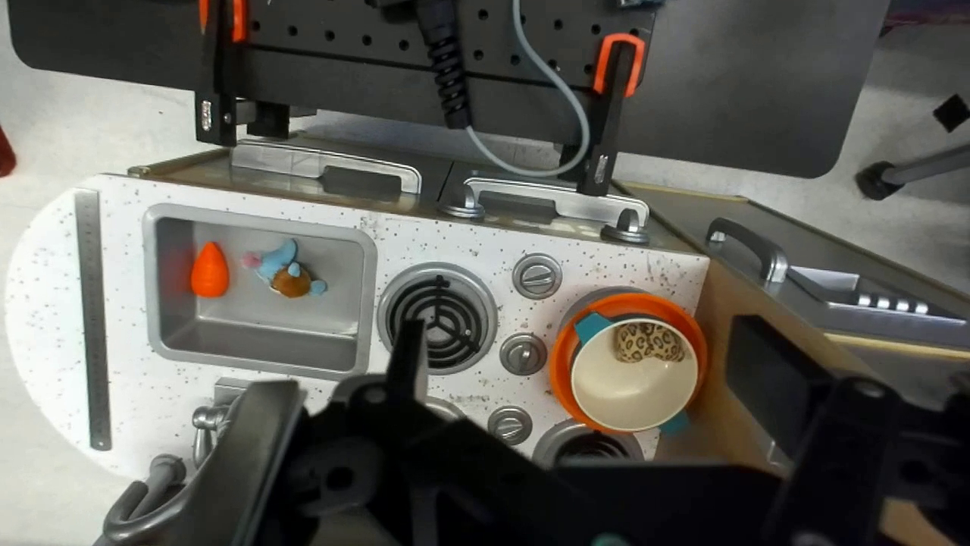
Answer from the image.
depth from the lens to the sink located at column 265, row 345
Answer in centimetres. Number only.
67.8
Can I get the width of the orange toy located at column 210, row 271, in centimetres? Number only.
4.2
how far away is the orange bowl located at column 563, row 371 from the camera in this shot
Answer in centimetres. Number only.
58.1
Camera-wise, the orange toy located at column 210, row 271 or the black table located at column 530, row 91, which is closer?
black table
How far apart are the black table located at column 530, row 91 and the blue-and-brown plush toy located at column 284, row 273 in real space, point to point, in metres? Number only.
0.395
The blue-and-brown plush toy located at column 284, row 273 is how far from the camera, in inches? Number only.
25.6
